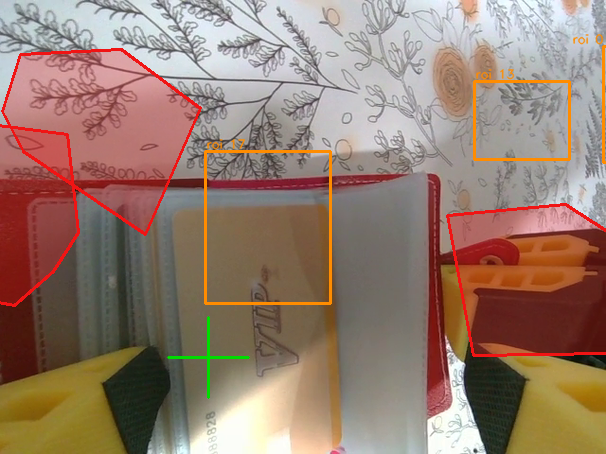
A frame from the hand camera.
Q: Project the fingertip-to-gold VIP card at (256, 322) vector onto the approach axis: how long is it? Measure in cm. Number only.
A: 0.9
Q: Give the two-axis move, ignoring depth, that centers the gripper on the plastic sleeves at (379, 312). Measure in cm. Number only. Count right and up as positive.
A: 1.9, 0.3
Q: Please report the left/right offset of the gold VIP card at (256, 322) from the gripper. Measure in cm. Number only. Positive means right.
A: -1.5
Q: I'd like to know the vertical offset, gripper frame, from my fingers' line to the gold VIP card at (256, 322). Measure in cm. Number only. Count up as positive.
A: 0.5
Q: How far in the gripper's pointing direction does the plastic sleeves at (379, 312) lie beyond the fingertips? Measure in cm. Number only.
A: 1.6
